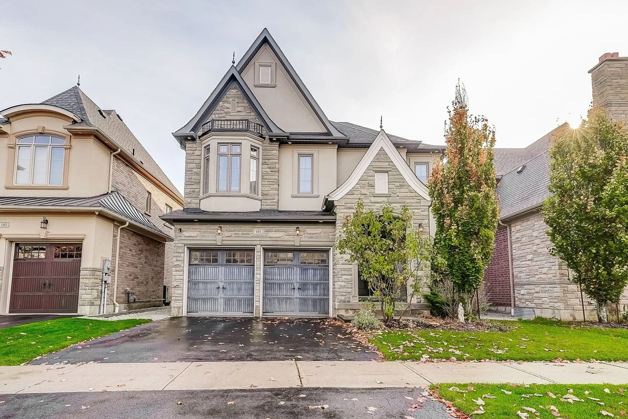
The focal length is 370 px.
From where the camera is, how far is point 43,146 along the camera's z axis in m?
14.7

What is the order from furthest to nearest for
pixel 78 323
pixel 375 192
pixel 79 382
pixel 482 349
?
pixel 375 192
pixel 78 323
pixel 482 349
pixel 79 382

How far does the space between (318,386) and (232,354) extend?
2592 millimetres

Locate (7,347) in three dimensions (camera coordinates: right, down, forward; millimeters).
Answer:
(-6276, 2826, 7198)

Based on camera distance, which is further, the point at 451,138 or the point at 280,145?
the point at 280,145

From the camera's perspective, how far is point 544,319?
12.2 m

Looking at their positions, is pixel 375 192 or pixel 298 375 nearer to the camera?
pixel 298 375

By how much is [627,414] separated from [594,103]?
1334 cm

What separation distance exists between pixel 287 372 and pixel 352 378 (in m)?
1.02

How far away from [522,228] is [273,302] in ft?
32.4

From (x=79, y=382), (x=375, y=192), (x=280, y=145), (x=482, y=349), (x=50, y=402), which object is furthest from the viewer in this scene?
(x=280, y=145)

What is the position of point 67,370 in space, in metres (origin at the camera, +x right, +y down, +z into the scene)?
(-4.05, 2.63, 5.79)

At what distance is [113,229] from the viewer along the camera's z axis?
47.0ft

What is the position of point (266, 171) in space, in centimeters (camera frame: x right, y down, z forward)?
(-199, -159, 1544)

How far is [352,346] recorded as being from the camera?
7865 millimetres

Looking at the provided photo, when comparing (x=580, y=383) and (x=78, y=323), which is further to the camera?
(x=78, y=323)

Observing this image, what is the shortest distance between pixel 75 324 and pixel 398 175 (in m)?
11.4

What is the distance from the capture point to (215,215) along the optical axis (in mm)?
13884

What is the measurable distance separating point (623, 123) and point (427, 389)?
10986 mm

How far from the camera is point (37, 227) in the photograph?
1343 cm

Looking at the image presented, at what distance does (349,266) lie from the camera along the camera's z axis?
43.3 feet

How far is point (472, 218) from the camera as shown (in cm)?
1100

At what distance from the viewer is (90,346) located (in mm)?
7754
